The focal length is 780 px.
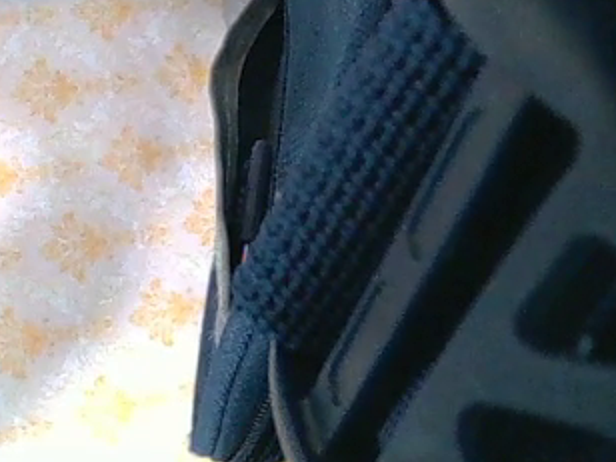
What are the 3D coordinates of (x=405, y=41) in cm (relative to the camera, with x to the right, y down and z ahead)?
(0.8, -1.5, 6.0)

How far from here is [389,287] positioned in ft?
0.202

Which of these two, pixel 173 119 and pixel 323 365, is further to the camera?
pixel 173 119

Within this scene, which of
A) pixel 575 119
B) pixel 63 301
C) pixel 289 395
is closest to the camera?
pixel 575 119

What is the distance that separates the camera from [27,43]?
70.2 centimetres

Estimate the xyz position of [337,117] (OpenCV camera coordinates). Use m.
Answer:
(0.002, -0.009, 0.064)

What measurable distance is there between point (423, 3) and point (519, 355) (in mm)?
28

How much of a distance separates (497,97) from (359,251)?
0.061ft

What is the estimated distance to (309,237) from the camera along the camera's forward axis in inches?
2.66

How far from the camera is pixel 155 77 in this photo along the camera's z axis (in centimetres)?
72.9

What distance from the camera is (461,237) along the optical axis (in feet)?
0.183

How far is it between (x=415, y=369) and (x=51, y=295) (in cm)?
66.1

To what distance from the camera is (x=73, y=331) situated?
26.78 inches

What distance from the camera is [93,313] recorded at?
2.253ft

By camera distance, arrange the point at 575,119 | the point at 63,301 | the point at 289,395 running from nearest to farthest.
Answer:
the point at 575,119, the point at 289,395, the point at 63,301

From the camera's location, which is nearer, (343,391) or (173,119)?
(343,391)

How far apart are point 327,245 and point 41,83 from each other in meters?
0.691

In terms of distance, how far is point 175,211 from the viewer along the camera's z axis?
716 millimetres

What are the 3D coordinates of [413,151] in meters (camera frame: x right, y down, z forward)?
(0.008, -0.006, 0.061)

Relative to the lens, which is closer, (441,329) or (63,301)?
(441,329)

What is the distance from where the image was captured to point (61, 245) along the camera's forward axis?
68.7 cm
